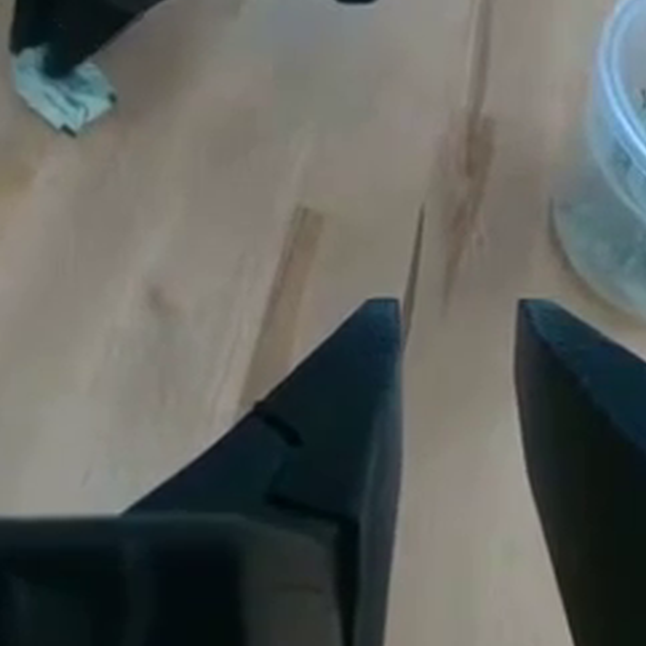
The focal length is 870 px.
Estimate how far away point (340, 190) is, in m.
0.31
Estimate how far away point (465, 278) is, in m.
0.30
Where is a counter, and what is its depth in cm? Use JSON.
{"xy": [351, 124], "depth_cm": 32.9}
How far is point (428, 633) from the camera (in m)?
0.23
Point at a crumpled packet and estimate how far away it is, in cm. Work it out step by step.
Location: (73, 100)
Edge pixels: (12, 79), (109, 106)
Size in pixels = √((109 − 12)² + (106 − 79)²) = 101 px
Physical size ≈ 3.6 cm
Depth = focal length × physical size / size in pixels = 870 × 3.6 / 101 = 31.0 cm
